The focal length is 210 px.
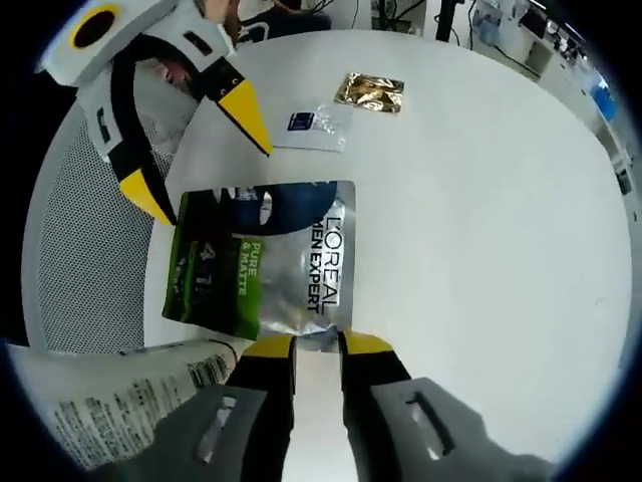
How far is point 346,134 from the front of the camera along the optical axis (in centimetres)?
16.1

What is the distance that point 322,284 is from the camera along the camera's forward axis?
0.14 meters

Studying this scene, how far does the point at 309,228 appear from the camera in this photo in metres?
0.14

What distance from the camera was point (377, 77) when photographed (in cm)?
17.4

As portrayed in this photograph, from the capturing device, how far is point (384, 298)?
0.13 m

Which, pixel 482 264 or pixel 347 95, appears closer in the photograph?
pixel 482 264

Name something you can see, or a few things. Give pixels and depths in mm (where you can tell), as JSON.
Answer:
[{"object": "mesh chair", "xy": [80, 261]}, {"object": "white tube", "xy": [120, 402]}, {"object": "white round table", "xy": [471, 221], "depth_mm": 130}, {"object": "small clear-and-blue sachet", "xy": [319, 126]}, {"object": "gold sachet", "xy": [371, 90], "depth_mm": 170}]

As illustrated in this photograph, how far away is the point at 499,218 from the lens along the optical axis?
126 millimetres

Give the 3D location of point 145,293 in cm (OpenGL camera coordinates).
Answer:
(-17.8, -5.5, -15.7)

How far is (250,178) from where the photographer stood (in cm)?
16.4

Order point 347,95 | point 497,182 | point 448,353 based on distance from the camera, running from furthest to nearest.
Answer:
point 347,95
point 497,182
point 448,353

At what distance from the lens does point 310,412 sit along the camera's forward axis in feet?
0.38

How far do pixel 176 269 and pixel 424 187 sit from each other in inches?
8.47

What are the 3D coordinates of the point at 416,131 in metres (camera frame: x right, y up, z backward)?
(0.085, 0.096, -0.153)

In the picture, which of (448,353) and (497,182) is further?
(497,182)

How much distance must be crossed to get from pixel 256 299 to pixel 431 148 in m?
0.18

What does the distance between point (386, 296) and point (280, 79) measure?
0.826ft

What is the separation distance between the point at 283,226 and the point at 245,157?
0.08m
